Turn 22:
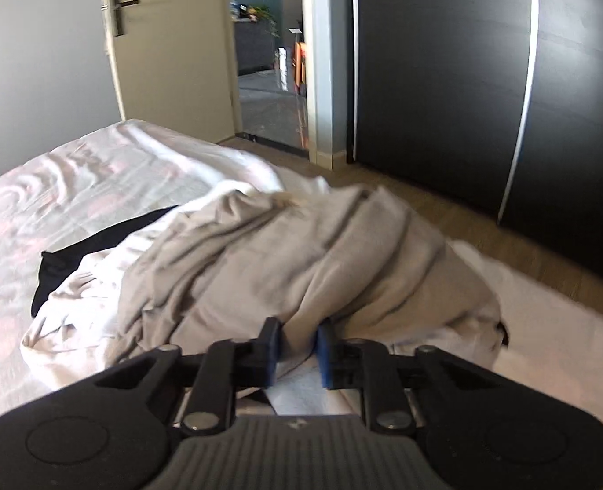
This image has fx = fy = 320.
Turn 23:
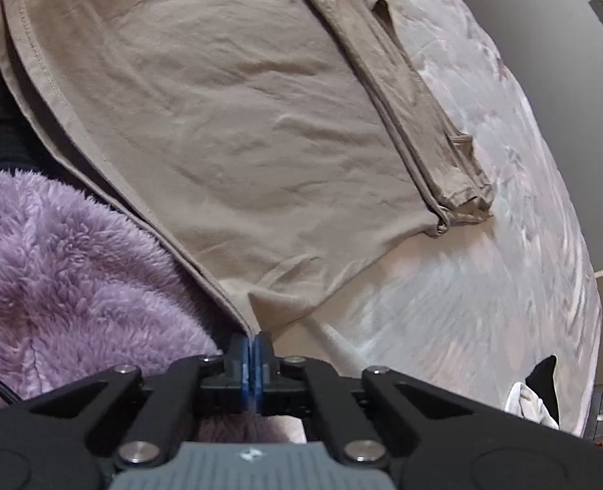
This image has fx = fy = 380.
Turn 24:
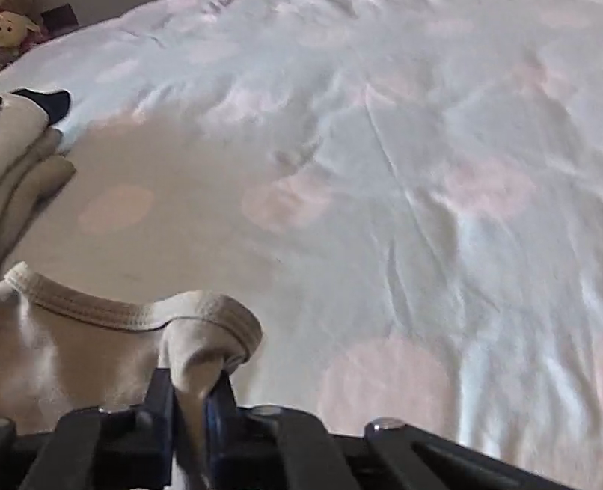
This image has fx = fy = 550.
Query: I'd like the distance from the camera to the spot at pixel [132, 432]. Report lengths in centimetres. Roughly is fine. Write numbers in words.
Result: Nine centimetres
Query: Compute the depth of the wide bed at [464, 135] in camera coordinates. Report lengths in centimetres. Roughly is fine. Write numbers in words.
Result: Forty-five centimetres
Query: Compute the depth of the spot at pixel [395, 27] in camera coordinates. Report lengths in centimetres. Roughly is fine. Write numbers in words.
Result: Sixty-six centimetres
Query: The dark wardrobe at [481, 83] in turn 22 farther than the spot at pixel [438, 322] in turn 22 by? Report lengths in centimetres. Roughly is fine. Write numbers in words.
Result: Eighty centimetres
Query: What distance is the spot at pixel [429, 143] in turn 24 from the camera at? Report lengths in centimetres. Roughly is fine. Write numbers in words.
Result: Forty-five centimetres
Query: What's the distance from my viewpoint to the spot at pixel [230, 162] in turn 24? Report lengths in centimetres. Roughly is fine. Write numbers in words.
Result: Forty-nine centimetres
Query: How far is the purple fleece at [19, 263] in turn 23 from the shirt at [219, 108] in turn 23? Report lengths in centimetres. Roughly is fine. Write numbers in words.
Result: Twenty-one centimetres
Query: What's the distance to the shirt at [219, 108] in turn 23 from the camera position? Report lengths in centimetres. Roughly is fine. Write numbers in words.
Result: Twenty-eight centimetres
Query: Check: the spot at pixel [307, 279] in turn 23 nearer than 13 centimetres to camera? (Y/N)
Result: N
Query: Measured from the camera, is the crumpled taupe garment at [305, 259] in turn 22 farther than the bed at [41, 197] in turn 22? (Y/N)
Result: N
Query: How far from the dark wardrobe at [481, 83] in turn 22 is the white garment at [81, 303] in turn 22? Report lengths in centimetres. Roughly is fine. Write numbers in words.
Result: One hundred twenty-seven centimetres
